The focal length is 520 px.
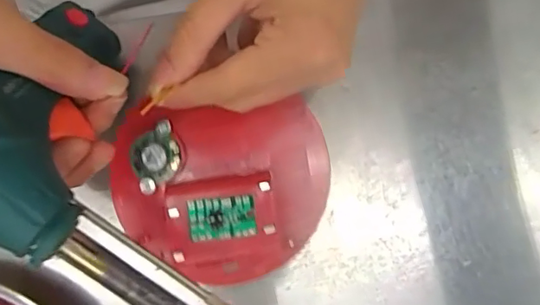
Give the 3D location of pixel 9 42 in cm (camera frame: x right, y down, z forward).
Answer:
(-10.9, -4.6, 21.8)

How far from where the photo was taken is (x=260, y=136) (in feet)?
1.03

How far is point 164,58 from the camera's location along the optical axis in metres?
0.24

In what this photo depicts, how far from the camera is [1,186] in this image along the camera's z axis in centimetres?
18.7

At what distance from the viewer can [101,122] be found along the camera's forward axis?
249 millimetres

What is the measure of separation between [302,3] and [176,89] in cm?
7.0

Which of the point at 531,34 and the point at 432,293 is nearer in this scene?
the point at 531,34

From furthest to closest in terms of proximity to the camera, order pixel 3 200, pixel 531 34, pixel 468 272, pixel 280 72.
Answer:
pixel 468 272 → pixel 531 34 → pixel 280 72 → pixel 3 200

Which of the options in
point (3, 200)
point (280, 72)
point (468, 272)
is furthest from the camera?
point (468, 272)

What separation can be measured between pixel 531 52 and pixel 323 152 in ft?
0.51

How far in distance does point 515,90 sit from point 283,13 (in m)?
0.19

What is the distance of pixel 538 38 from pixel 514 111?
0.05 meters

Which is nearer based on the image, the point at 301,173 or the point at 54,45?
the point at 54,45

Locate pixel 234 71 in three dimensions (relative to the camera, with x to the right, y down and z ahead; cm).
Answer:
(-1.6, -3.5, 22.7)

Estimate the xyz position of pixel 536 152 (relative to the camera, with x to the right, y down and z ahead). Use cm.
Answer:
(16.1, 0.0, 31.5)

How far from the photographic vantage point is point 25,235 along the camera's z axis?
0.19 m

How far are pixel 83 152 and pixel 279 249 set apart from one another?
12.0cm

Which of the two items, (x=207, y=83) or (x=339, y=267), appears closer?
(x=207, y=83)

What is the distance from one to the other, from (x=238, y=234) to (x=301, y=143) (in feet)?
0.21

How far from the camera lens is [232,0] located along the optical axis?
0.23m

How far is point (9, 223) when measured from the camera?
190mm

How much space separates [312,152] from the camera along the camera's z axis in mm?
305

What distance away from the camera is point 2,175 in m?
0.19
